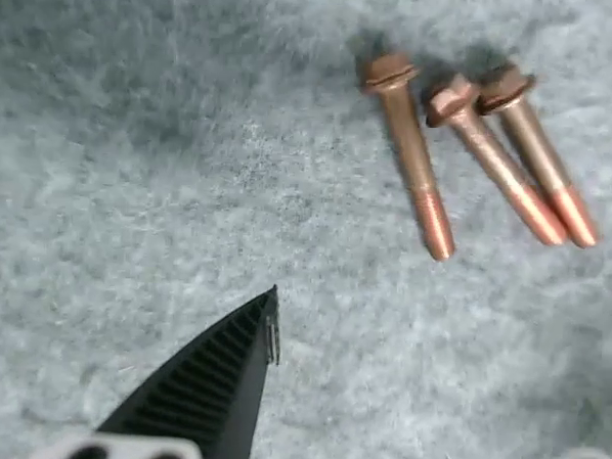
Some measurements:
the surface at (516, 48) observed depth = 16 cm
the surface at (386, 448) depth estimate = 19 cm
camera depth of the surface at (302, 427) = 19 cm
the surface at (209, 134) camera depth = 16 cm
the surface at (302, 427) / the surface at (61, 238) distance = 12 cm
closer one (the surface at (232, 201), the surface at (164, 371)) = The surface at (164, 371)
